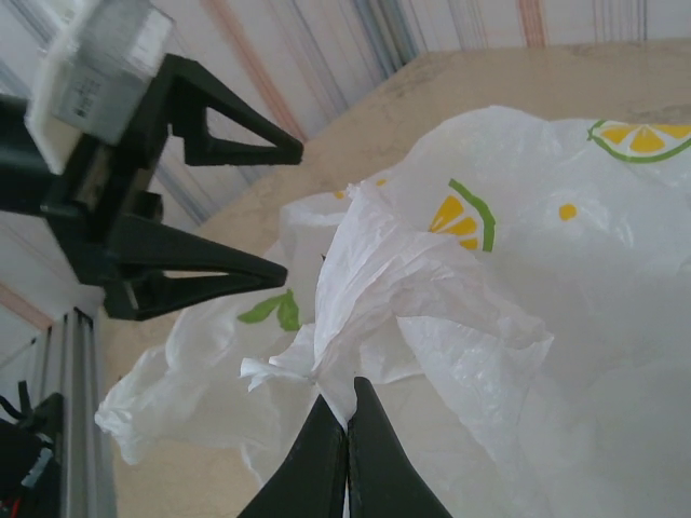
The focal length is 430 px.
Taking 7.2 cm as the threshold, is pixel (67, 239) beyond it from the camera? Yep
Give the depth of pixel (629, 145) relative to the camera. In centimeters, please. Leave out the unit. 27.4
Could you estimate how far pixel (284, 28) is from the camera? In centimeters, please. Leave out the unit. 70.8
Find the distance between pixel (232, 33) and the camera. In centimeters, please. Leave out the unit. 67.4
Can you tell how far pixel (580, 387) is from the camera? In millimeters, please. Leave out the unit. 228
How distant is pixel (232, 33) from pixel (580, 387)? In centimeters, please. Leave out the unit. 68.8
